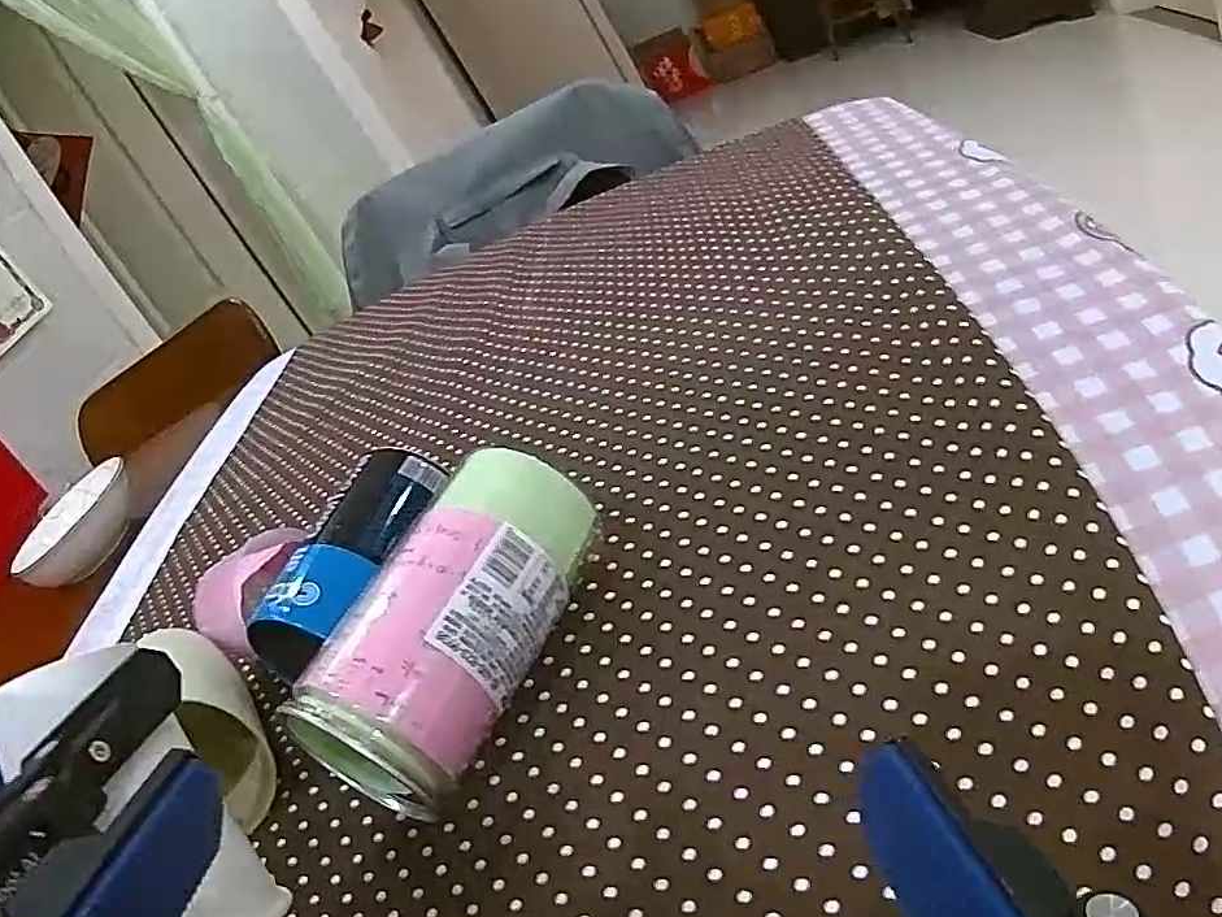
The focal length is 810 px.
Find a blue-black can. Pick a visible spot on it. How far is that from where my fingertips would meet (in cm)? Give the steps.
Where the fingertips would meet: pixel (546, 748), depth ≈ 12.9 cm
Blue-black can: pixel (330, 570), depth ≈ 32.2 cm
Ahead = object depth - fingertip depth = 32.2 - 12.9 = 19.3 cm
Right of the fingertips ≈ -8.7 cm
Down from the fingertips ≈ -1.8 cm
Total distance = sqrt(ahead^2 + right^2 + down^2) = sqrt(19.3^2 + (-8.7)^2 + (-1.8)^2) = 21.2 cm
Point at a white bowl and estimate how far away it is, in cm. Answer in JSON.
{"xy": [85, 524], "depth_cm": 68.3}
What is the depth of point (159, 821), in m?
0.09
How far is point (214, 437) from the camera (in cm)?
78.2
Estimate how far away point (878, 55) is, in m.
3.21
